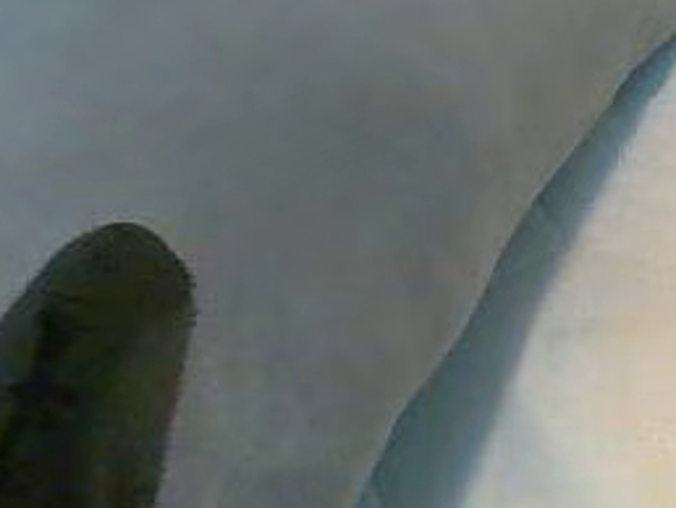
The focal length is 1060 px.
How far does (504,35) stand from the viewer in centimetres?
28.0

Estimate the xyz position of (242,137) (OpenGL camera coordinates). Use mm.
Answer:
(-20, 25, -230)

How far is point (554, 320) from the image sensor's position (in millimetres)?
318

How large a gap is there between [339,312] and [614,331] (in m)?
0.104

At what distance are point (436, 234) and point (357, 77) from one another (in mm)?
43

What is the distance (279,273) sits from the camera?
0.230 m

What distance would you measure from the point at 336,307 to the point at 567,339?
99 mm

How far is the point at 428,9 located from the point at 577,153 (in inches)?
4.71

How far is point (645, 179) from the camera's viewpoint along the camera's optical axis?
34.3cm

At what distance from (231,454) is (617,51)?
184 millimetres

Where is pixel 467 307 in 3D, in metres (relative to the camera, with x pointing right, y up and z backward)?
(0.034, -0.014, -0.278)

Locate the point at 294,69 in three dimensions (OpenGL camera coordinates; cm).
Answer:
(-1.0, 4.2, -23.9)

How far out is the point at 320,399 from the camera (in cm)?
23.5

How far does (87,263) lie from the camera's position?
0.314ft

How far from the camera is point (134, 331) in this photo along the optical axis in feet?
0.284

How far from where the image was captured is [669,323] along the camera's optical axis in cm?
30.0

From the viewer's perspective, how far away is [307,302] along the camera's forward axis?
23.4cm
